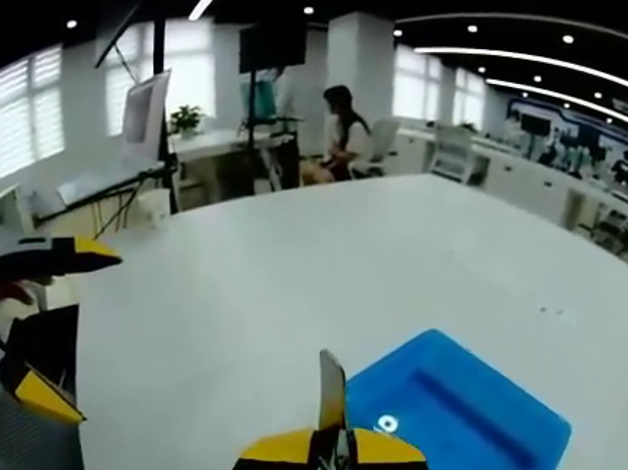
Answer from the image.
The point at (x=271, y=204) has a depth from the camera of 72.6 cm.
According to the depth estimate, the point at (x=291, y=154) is 254.6 cm from the camera.
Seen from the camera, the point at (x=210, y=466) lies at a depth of 17.9 cm.
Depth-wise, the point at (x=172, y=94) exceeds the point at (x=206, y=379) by 323.1 cm.
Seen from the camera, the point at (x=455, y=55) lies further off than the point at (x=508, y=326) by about 447.9 cm.
